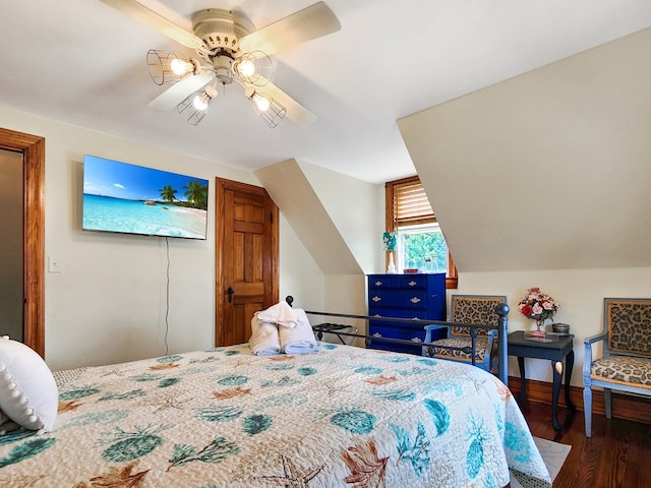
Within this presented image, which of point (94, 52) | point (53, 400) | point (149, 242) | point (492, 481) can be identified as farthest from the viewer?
point (149, 242)

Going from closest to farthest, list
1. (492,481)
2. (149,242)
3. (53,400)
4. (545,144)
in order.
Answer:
(53,400), (492,481), (545,144), (149,242)

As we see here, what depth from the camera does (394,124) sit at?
2.78 meters

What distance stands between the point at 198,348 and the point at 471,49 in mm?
3226

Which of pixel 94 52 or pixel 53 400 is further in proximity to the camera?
pixel 94 52

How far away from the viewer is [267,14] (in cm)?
162

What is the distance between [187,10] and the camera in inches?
62.2

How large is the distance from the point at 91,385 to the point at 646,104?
317cm

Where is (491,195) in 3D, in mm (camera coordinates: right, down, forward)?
(1342, -390, 2889)

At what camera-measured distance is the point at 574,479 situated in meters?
1.95

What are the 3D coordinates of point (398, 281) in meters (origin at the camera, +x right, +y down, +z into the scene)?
(0.76, 0.39, 3.76)

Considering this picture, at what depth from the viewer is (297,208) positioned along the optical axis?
13.5ft

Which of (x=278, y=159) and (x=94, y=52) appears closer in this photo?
(x=94, y=52)

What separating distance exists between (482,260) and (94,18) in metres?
3.38

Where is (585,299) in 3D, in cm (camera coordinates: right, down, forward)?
(220, 47, 303)

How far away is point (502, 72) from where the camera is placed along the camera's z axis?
6.84ft

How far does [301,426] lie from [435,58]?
1.89m

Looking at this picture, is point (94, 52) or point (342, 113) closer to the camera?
point (94, 52)

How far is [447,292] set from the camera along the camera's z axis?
3.88 m

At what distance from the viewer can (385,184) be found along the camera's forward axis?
15.0ft

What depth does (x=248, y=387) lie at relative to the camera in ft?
4.80

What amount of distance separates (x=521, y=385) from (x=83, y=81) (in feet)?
13.2

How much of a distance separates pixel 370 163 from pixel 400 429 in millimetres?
2987
